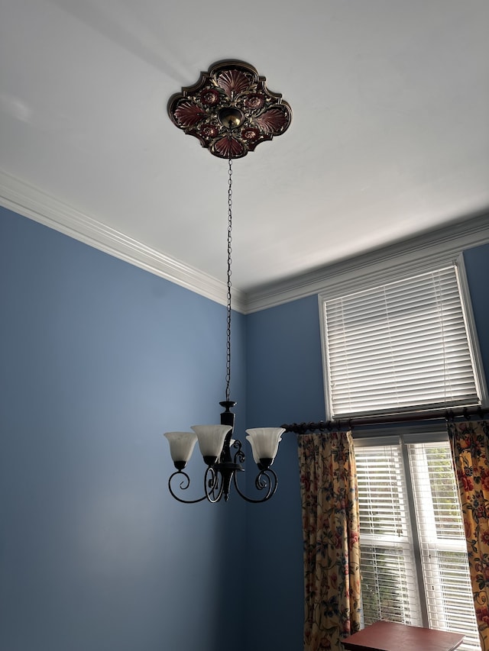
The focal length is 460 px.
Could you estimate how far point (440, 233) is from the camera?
9.45ft

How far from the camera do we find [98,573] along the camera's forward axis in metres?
2.36

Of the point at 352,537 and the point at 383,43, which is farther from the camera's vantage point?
the point at 352,537

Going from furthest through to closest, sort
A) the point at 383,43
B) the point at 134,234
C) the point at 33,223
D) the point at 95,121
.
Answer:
the point at 134,234
the point at 33,223
the point at 95,121
the point at 383,43

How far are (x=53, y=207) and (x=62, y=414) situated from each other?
115 cm

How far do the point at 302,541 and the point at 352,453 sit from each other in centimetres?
71

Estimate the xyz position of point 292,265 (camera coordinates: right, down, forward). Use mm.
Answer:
(354, -448, 3379)

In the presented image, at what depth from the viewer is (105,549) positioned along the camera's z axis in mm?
2420

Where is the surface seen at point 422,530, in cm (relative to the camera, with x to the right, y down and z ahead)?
(102, 117, 259)

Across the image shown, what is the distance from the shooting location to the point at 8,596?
2.00m

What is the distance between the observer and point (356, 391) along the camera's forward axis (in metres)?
3.06

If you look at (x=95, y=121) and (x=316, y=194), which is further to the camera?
(x=316, y=194)

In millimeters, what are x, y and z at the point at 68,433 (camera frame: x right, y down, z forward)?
(-925, 570, 2391)

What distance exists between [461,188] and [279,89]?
122 cm

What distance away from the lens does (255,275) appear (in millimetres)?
3547

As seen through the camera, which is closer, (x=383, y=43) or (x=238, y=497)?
(x=383, y=43)

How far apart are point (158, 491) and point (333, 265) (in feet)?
6.46

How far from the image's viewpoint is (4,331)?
223 cm

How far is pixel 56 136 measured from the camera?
2.11 metres

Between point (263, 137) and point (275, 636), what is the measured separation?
119 inches

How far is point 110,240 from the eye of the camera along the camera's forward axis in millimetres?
2840

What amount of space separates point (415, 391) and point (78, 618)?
2.20 m

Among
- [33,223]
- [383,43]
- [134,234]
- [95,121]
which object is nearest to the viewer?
[383,43]
